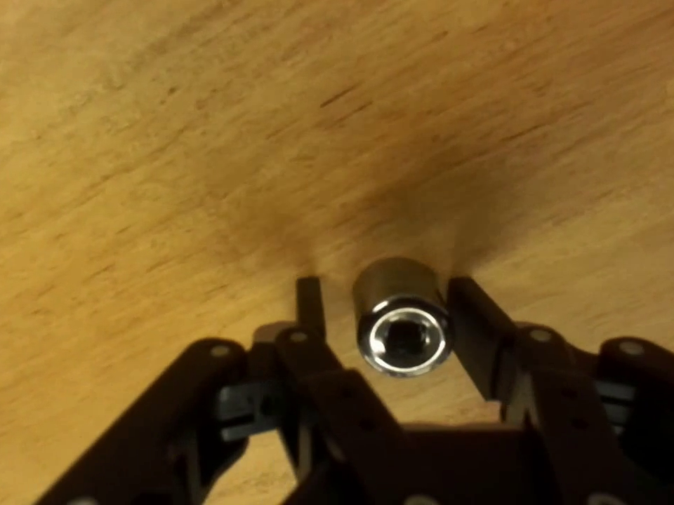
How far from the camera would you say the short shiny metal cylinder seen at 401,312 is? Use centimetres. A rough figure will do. 15cm.
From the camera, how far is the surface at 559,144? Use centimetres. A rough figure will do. Depth: 15cm.
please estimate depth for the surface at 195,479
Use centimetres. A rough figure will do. Close to 10cm.
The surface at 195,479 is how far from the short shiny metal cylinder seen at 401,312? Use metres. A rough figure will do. About 0.07m apart.
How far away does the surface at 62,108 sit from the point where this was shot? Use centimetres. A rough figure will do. I'd say 15cm.
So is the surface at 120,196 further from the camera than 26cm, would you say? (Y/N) N
